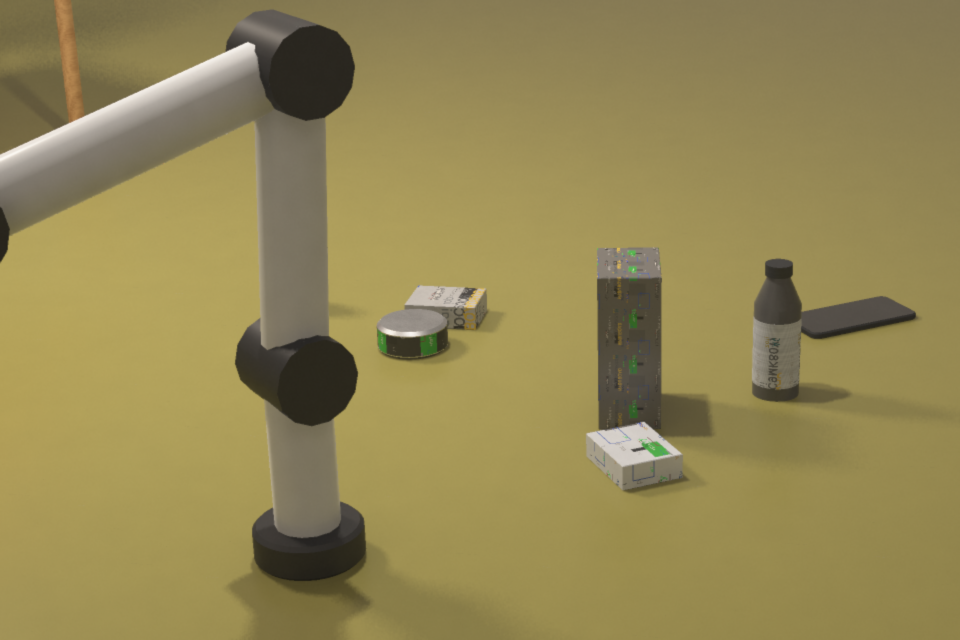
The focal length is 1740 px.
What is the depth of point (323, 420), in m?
1.541
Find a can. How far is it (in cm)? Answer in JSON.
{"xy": [412, 334], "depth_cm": 205.5}
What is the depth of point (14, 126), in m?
3.172
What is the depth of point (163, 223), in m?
2.599
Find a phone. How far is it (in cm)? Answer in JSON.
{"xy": [853, 317], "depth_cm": 212.6}
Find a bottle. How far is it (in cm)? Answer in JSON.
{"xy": [777, 335], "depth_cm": 189.1}
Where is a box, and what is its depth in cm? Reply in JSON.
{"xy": [634, 456], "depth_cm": 174.1}
